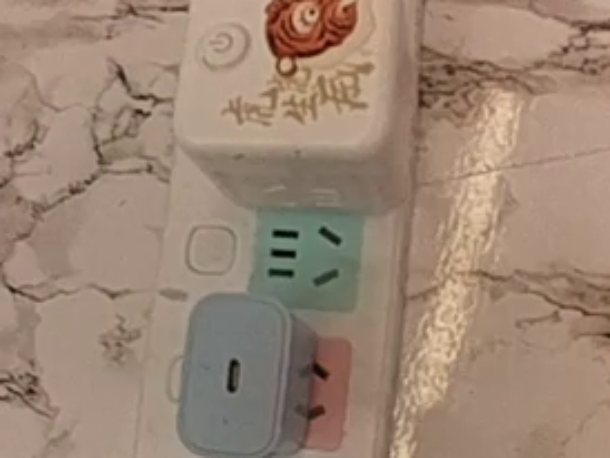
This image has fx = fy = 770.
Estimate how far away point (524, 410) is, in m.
0.244
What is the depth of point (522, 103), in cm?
26.0
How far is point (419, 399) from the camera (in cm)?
25.3
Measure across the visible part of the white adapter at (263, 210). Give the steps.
Actual size ≈ 7.8 cm
Edges: (169, 199), (408, 228)
Size in pixels = √((408 - 169)² + (228 - 199)²) = 241 px
